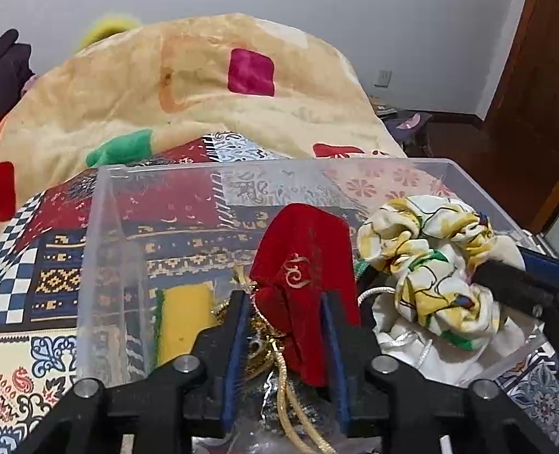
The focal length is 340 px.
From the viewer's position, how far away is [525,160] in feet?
5.07

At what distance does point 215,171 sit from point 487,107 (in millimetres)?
2244

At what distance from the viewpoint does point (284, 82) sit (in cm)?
55.1

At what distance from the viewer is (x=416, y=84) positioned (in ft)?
5.29

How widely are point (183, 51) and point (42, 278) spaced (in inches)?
17.16

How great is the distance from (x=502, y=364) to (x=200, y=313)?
5.38 inches

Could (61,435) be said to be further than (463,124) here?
No

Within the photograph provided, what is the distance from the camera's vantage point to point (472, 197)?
219 mm

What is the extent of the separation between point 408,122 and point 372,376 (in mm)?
1350

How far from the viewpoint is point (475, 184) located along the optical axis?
21.9cm

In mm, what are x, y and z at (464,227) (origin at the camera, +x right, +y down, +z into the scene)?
(87, 1, 140)

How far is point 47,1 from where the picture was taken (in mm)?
812

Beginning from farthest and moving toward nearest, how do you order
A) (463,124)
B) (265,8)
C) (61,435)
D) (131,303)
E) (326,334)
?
(463,124), (265,8), (131,303), (326,334), (61,435)

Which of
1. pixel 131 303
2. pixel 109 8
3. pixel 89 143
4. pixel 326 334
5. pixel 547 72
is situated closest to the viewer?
pixel 326 334

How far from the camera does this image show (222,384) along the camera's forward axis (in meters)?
0.07

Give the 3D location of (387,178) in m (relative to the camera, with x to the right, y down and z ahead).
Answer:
(0.077, -0.034, 0.230)

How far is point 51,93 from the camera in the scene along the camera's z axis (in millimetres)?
452

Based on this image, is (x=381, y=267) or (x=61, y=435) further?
(x=381, y=267)

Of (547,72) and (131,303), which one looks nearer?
(131,303)

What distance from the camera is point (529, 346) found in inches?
4.56

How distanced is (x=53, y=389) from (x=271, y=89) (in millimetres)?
524

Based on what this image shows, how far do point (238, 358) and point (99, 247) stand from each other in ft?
0.27

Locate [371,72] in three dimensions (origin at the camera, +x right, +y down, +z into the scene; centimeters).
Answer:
(45.2, -76.3, 149.0)
